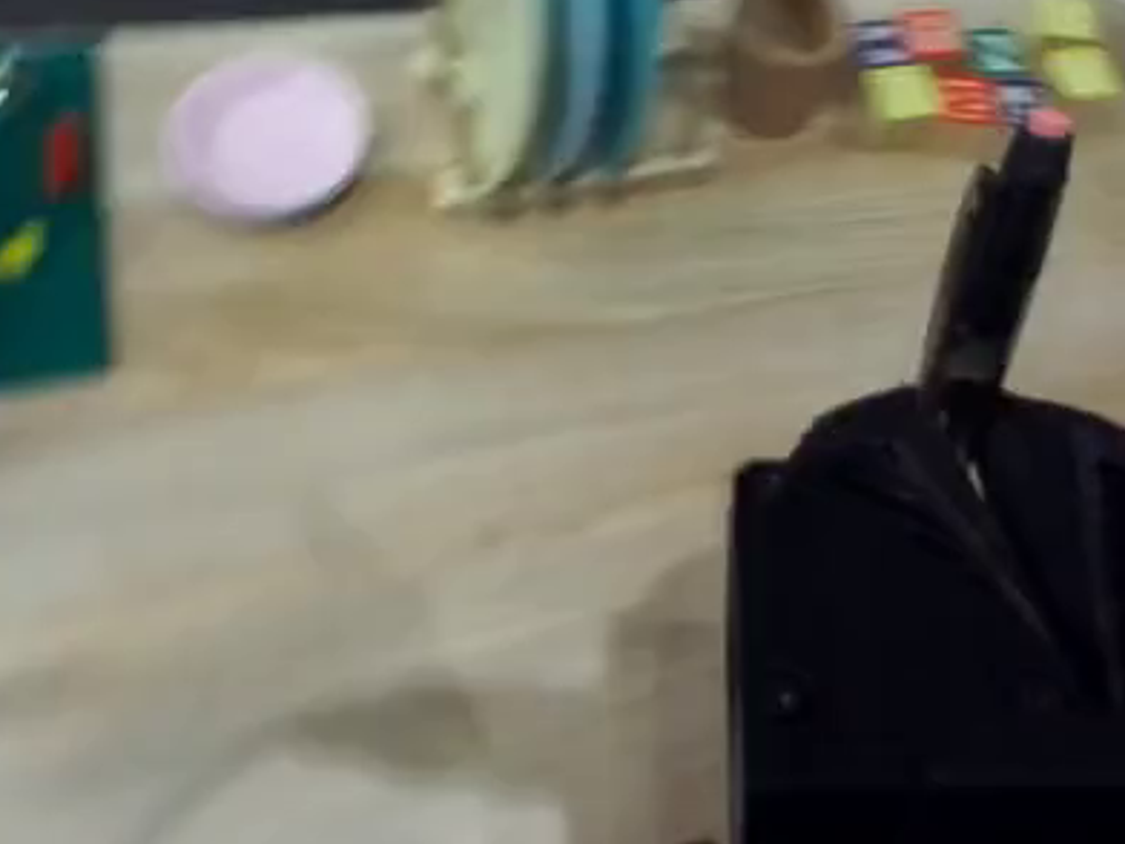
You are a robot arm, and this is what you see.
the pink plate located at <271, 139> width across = 0.086 m
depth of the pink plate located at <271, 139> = 0.458 m
